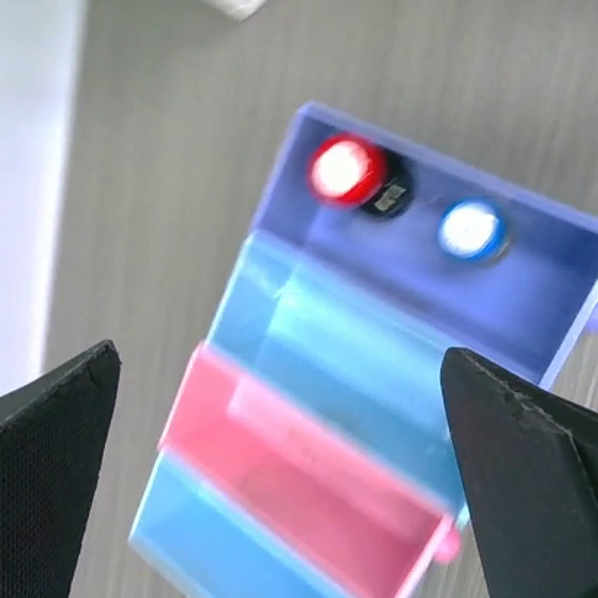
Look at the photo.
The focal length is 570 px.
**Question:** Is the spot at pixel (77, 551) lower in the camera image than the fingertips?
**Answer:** Yes

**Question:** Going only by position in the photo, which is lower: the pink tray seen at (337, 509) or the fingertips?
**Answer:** The pink tray seen at (337, 509)

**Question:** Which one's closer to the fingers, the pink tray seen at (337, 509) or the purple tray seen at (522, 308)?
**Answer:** The purple tray

